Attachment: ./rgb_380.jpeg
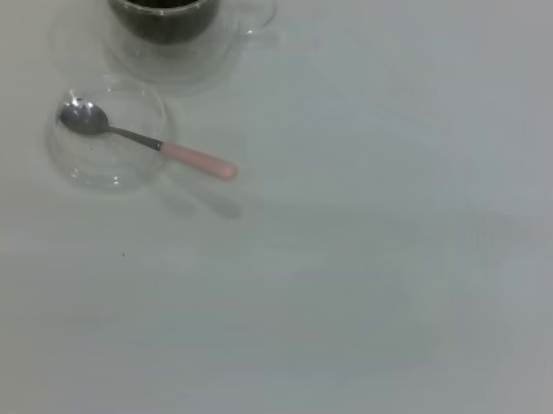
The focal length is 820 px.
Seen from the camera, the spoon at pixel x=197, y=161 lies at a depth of 0.54 metres.
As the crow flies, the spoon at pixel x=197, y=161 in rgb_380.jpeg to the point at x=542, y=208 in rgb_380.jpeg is 0.23 metres.
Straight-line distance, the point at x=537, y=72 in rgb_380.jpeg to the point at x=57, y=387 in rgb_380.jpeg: 0.40 metres.
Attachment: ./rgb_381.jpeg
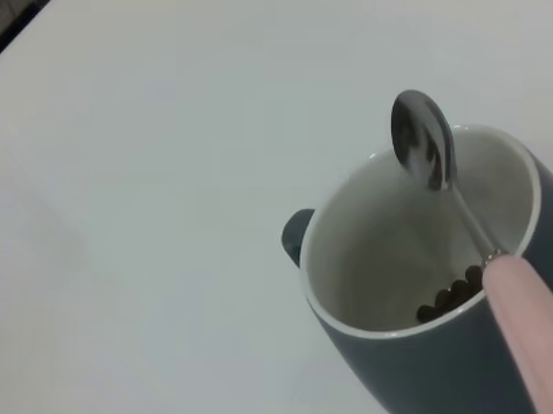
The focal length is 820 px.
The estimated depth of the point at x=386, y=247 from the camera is 0.28 metres.
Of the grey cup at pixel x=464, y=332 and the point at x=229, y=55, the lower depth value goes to the grey cup at pixel x=464, y=332.
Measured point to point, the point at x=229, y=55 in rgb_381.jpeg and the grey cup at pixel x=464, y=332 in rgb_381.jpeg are 0.36 metres apart.
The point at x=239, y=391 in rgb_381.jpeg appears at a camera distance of 0.37 metres.
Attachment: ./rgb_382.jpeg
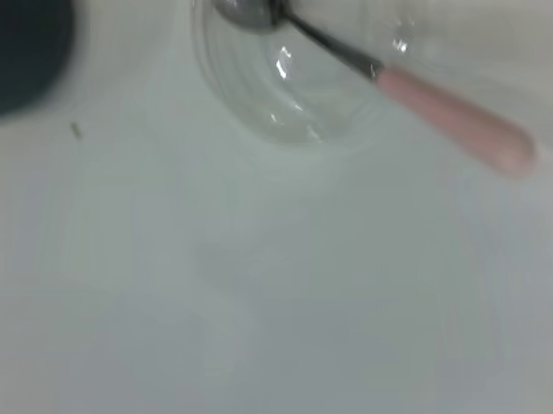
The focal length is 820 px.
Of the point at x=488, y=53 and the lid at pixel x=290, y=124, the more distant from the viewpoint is the lid at pixel x=290, y=124.
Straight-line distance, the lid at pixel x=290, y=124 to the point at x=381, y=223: 0.05 metres.
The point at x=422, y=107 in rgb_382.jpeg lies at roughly 0.28 metres from the camera.
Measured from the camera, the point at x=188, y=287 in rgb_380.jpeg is 0.50 metres away.
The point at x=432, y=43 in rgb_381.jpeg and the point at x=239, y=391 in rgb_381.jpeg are 0.20 metres apart.
